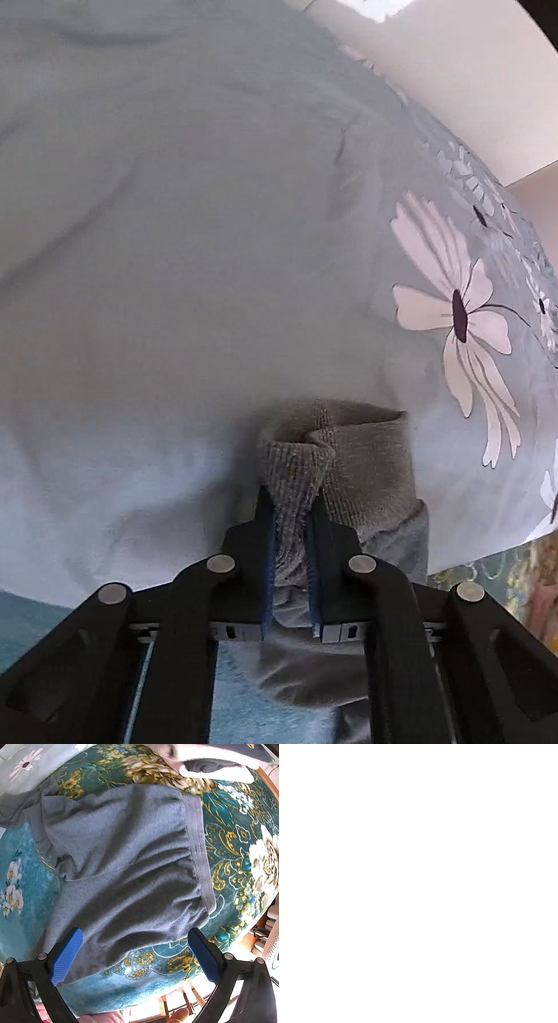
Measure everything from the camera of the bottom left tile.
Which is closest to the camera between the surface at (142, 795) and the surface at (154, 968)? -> The surface at (142, 795), it seems.
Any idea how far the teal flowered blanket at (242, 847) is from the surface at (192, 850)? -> Around 15.4 cm.
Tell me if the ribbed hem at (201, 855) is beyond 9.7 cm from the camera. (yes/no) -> yes
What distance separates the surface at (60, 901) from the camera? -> I'd say 23.2 cm.
